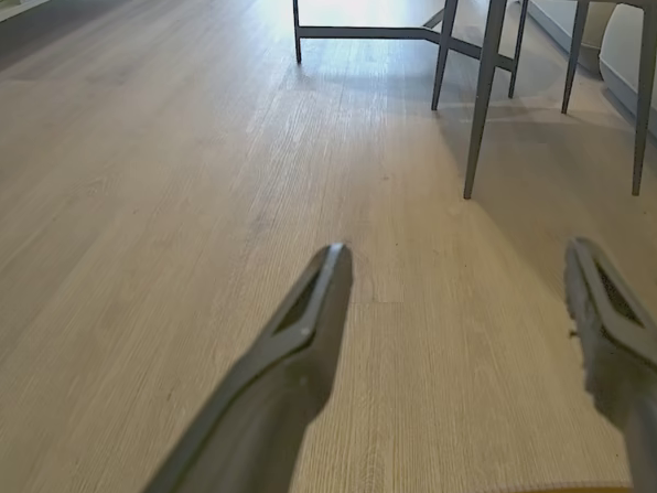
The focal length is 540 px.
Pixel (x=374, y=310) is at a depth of 0.85 m.
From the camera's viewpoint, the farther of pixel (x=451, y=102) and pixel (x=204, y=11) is pixel (x=204, y=11).
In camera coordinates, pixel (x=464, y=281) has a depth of 0.89 m.
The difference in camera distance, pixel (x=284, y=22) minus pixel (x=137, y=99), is 0.67 m.
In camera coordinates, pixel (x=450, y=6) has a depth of 1.32 m.
